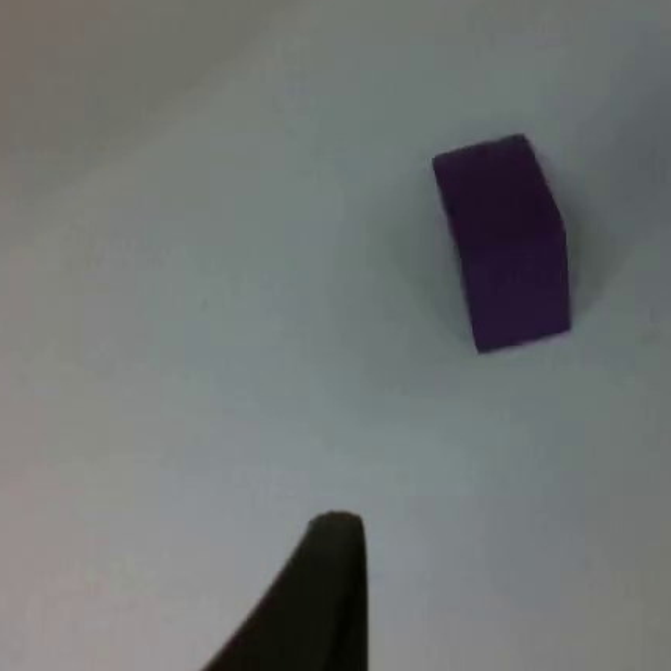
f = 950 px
(1) What gripper opening do I need for the block?
a) 5.8 centimeters
b) 2.8 centimeters
Solution: b)
(2) Longest side of the block — how long?
a) 3.1 centimeters
b) 6.1 centimeters
c) 11.7 centimeters
d) 1.6 centimeters
Solution: b)
(3) What's the camera depth reading for the block?
a) 25.0 centimeters
b) 44.7 centimeters
Solution: a)
